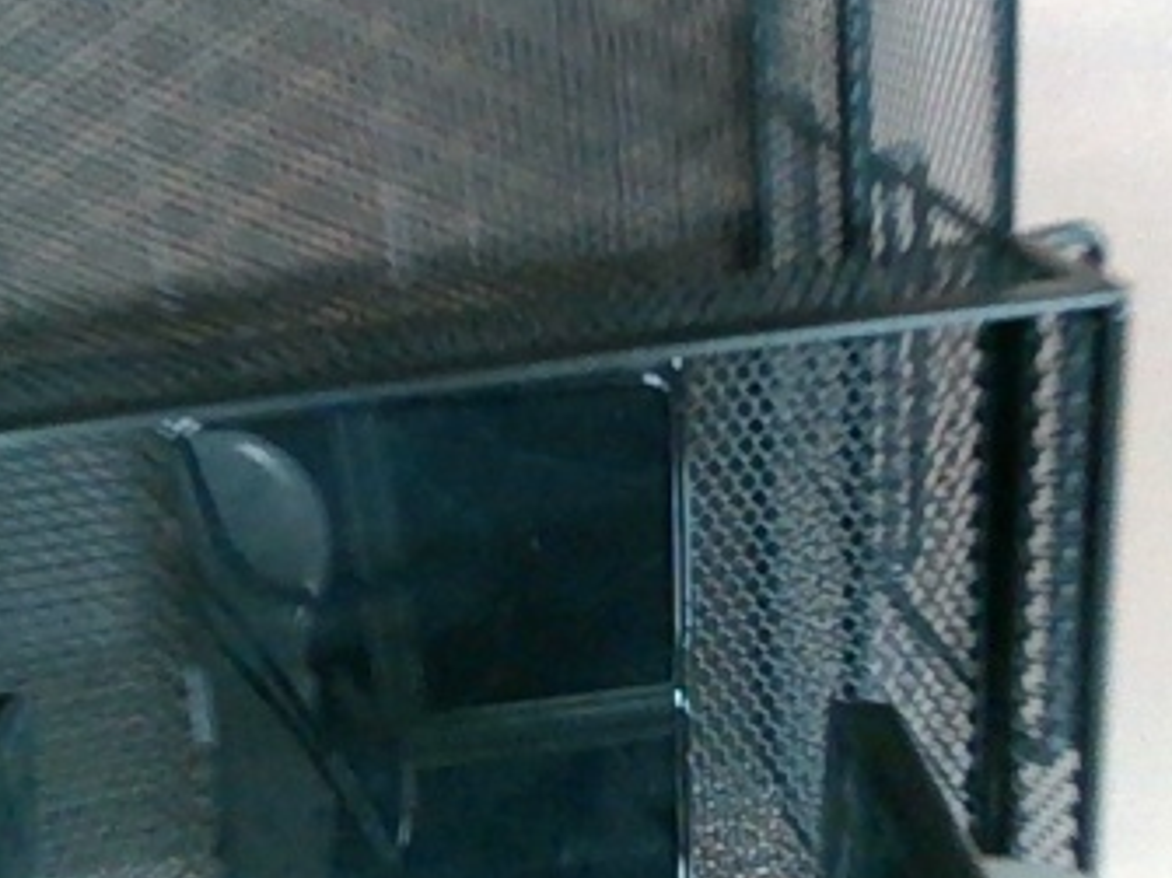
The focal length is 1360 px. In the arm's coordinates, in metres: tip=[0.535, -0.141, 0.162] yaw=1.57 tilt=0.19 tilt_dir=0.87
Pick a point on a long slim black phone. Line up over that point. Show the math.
Long slim black phone: pixel (453, 697)
Where the gripper would land: (422, 625)
Offset right in the image ≈ 0.005 m
Offset up in the image ≈ -0.013 m
Image right, in the arm's axes = (cos(yaw), sin(yaw)) = (cos(1.57), sin(1.57)) = (0.001, 1.000)
Image up, in the arm's axes = (-sin(yaw), cos(yaw)) = (-1.000, 0.001)
Move = offset right × image right + offset up × image up = 0.005 × (0.001, 1.000) + (-0.013) × (-1.000, 0.001) = (0.013, 0.005) m
New position = tip + move = (0.535, -0.141) + (0.013, 0.005) = (0.548, -0.136) m
Length of the move = √(0.013² + 0.005²) = 0.014 m
Lined up already (within 0.02 m)? 0.014 < 0.02, so yes
